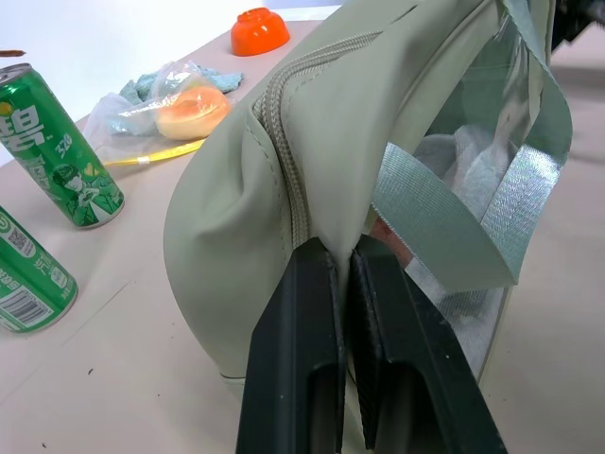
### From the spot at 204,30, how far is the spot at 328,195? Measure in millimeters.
746 mm.

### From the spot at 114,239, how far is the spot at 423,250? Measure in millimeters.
313 mm.

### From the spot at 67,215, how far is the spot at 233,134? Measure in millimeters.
312 mm.

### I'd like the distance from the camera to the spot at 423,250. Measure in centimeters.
11.2 cm.

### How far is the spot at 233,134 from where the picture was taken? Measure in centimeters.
10.8 cm.

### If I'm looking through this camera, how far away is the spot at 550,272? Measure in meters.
0.217 m.

